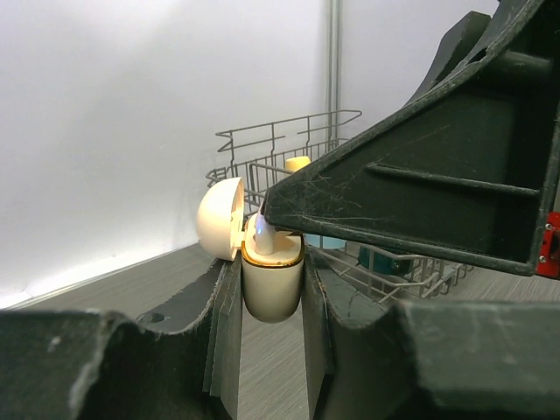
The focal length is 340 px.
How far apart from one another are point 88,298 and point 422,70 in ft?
2.75

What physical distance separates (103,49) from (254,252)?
62.9 cm

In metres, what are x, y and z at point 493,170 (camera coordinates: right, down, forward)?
(0.067, -0.013, 0.107)

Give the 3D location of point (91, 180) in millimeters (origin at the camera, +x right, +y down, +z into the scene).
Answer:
(-349, -58, 628)

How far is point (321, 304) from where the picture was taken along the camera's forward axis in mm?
85

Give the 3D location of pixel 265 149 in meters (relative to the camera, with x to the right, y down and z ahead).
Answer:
(-0.039, -0.160, 0.879)

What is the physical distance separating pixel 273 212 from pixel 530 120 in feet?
0.27

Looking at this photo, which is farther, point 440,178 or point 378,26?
point 378,26

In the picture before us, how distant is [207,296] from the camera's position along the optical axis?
0.09m

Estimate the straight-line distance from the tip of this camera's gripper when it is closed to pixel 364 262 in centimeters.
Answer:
43.6

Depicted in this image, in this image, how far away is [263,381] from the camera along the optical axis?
40.6cm

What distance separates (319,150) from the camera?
38.94 inches

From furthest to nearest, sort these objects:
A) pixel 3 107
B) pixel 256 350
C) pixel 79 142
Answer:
pixel 79 142, pixel 3 107, pixel 256 350

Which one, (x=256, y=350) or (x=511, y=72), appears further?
(x=256, y=350)

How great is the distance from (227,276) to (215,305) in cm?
2.2

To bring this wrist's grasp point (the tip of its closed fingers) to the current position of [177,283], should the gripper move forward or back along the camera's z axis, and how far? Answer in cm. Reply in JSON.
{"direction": "forward", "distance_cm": 46.2}

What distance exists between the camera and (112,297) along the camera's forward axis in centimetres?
57.8

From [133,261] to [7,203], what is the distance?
0.24 m

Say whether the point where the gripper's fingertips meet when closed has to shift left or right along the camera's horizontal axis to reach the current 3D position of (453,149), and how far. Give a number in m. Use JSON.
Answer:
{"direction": "right", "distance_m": 0.057}

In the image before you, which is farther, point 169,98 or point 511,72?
point 169,98

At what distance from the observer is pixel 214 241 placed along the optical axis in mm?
115

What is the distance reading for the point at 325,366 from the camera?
71 millimetres

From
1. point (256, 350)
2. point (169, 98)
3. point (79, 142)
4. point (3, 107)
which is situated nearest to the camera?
point (256, 350)

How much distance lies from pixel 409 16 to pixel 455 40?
785 millimetres

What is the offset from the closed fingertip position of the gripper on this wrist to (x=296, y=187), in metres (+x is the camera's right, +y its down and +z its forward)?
(0.008, -0.026, -0.041)

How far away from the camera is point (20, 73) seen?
52.3 centimetres

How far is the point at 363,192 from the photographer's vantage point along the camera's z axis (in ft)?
0.36
